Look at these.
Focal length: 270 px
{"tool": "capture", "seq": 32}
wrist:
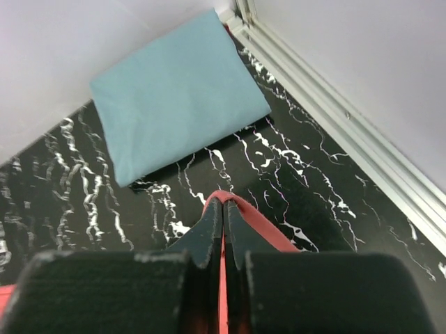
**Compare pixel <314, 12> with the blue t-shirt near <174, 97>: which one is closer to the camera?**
Pixel <314, 12>, by the look of it.

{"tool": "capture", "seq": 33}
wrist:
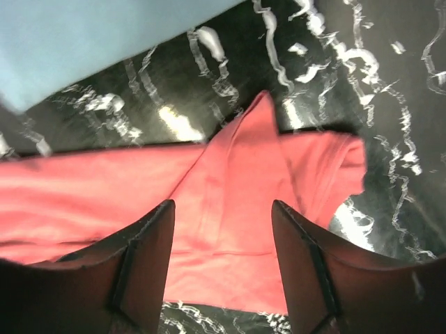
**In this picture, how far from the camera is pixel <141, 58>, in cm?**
About 21.1 centimetres.

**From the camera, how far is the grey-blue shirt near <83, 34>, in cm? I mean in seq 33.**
Somewhere near 17.0 centimetres.

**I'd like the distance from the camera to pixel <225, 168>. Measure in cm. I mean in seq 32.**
It's about 42.2 centimetres away.

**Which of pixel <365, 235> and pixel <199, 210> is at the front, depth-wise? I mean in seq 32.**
Pixel <365, 235> is the nearer one.

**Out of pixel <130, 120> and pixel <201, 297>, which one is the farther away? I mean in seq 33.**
The farther one is pixel <201, 297>.

